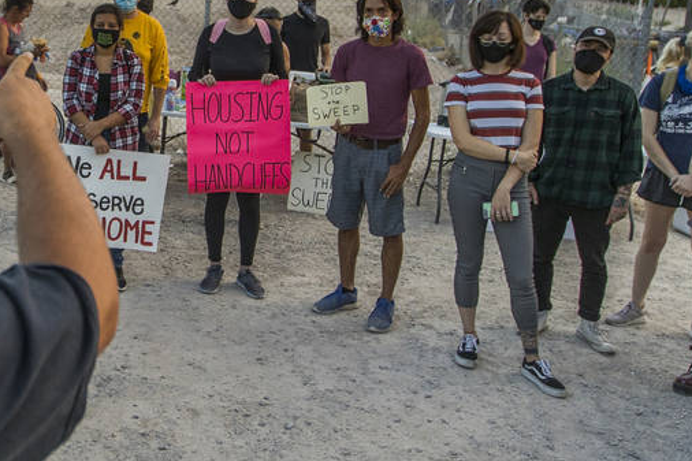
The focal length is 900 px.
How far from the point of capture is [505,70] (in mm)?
5135

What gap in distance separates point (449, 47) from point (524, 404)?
45.9ft

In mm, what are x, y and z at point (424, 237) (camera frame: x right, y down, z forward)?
(636, 38, 7853)

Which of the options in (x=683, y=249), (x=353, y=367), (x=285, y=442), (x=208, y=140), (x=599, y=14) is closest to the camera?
(x=285, y=442)

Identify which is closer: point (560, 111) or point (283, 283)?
point (560, 111)

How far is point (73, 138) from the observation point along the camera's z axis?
6.65 meters

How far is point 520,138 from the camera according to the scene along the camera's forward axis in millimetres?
5118

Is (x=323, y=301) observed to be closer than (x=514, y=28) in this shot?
No

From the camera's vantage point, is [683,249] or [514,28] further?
[683,249]

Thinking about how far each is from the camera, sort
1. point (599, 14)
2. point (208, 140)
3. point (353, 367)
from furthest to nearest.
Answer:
point (599, 14) > point (208, 140) > point (353, 367)

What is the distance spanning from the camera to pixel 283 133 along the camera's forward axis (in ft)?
20.9

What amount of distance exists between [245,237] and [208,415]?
189 cm

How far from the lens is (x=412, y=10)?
905 inches

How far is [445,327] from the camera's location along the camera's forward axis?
6.01 m

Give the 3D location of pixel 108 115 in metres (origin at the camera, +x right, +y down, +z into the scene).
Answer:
(-1.63, -0.79, 6.00)

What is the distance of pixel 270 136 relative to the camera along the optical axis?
250 inches

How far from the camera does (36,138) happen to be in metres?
1.17

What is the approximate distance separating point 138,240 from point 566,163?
279 cm

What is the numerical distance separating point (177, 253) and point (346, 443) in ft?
9.81

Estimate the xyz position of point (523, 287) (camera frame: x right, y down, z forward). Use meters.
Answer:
(0.95, 0.30, 5.21)

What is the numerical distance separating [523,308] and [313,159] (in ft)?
8.75

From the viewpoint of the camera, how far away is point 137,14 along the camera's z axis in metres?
6.55

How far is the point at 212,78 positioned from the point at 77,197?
5286 mm
